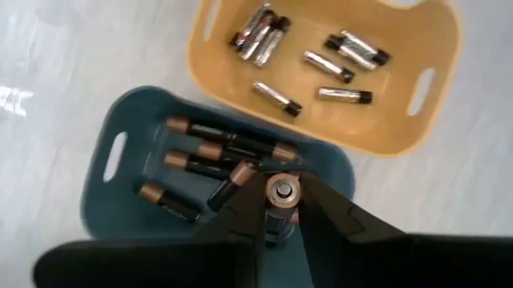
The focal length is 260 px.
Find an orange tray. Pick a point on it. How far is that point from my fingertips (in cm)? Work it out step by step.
Where the fingertips would meet: pixel (280, 187), depth ≈ 10.9 cm
Orange tray: pixel (437, 89), depth ≈ 15.9 cm
Forward = object depth - fingertip depth = 15.9 - 10.9 = 5.0 cm
Right of the fingertips ≈ 10.2 cm
Down from the fingertips ≈ -5.2 cm
Straight-line distance = √(forward² + right² + down²) = √(5.0² + 10.2² + (-5.2)²) = 12.5 cm
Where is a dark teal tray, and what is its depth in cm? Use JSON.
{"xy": [121, 136], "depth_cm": 17.7}
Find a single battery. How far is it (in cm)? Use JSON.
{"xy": [282, 192], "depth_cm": 9.4}
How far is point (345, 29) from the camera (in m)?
0.20
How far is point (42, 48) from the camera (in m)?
0.21
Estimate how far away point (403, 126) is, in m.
0.17
